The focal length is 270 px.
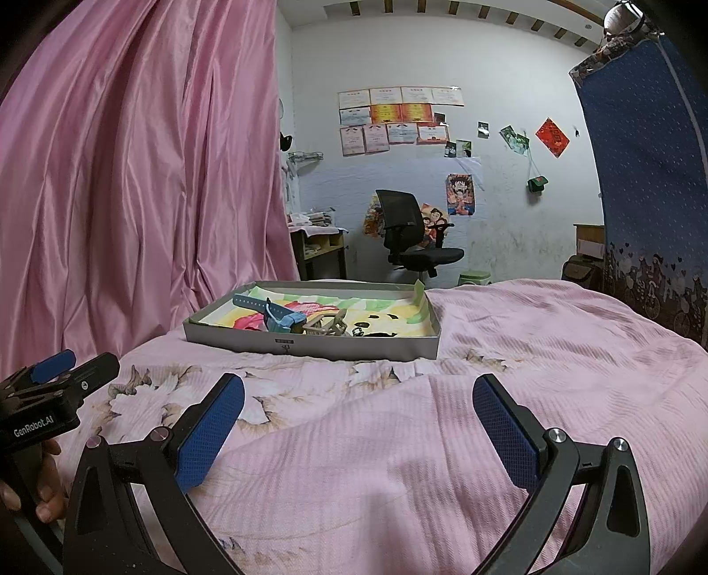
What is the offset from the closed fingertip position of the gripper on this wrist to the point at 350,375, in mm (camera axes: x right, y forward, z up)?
(-7, 147, -44)

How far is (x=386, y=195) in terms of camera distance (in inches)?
77.34

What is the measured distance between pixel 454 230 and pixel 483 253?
33.8cm

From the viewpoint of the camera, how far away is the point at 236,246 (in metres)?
1.06

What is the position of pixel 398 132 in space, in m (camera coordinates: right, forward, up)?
(0.376, 2.049, 1.456)

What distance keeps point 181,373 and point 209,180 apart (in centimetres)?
102.3

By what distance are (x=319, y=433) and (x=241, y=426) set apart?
0.06 meters

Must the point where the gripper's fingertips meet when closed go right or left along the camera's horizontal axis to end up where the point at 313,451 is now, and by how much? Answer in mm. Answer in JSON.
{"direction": "left", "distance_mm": 27}

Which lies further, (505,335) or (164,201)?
(164,201)

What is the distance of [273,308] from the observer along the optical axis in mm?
374

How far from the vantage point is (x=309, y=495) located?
0.11 meters

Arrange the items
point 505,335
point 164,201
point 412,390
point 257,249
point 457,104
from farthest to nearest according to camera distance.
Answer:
point 457,104 → point 257,249 → point 164,201 → point 505,335 → point 412,390

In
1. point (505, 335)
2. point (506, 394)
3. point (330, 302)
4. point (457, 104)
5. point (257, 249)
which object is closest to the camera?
point (506, 394)

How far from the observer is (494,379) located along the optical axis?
0.310 feet

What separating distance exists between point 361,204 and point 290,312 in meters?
2.06

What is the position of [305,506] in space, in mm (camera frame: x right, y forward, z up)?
(-25, 106, -105)

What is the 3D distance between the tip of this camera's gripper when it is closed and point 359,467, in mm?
60

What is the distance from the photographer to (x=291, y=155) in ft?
6.73

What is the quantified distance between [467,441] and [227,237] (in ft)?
3.72

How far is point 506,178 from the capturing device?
1989 mm

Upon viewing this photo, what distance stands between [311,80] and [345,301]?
263.7 cm

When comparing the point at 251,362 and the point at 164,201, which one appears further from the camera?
the point at 164,201

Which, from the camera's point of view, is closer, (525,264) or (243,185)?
(243,185)

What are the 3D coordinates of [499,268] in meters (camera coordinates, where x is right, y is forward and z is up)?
(1.290, 2.191, 0.269)

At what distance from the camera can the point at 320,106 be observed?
6.789ft

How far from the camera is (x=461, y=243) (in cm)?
220.3

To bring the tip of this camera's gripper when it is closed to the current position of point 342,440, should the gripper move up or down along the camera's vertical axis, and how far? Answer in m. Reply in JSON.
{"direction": "down", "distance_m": 0.053}
